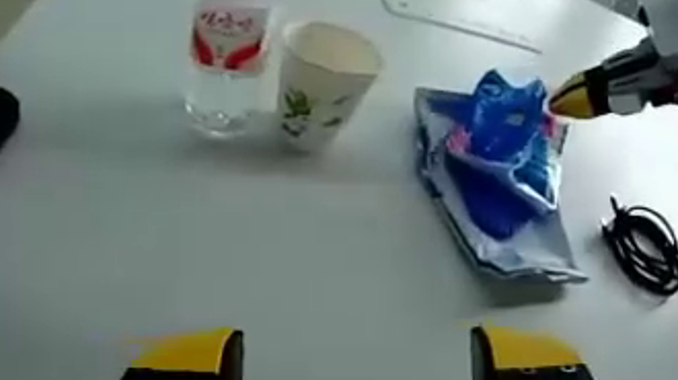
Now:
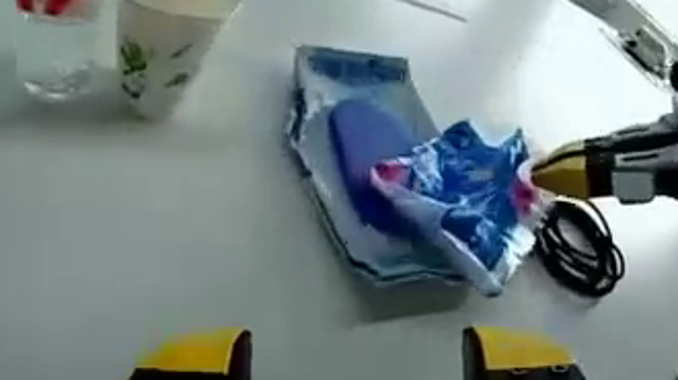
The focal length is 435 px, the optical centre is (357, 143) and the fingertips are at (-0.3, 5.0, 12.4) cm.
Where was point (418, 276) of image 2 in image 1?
[528, 271]
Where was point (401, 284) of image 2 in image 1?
[517, 278]
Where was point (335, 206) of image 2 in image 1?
[462, 219]
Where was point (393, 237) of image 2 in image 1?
[503, 238]
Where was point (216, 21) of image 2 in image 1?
[372, 76]
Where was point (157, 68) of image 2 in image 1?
[318, 113]
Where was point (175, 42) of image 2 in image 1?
[337, 92]
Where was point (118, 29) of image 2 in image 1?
[281, 80]
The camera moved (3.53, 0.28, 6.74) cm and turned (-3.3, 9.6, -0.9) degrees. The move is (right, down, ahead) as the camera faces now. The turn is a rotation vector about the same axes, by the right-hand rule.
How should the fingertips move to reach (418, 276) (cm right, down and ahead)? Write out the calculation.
In image 1: (528, 271)
Lens distortion: too large to triangulate
Depth by eye ≈ 22.6 cm
Right of the camera ≈ 3.3 cm
Down from the camera ≈ 7.2 cm
Offset = (right, down, depth) − fingertips = (3.3, 7.2, 22.6) − (-0.3, 5.0, 12.4) = (3.6, 2.2, 10.2) cm
Would the fingertips close on that exact spot? no
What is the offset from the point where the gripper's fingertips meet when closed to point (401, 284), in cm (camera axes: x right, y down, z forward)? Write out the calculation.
In image 1: (517, 278)
Lens distortion: too large to triangulate
Depth by eye ≈ 24.2 cm
Right of the camera ≈ 2.5 cm
Down from the camera ≈ 8.2 cm
Offset = (right, down, depth) − fingertips = (2.5, 8.2, 24.2) − (-0.3, 5.0, 12.4) = (2.8, 3.2, 11.8) cm
Would the fingertips close on that exact spot? no
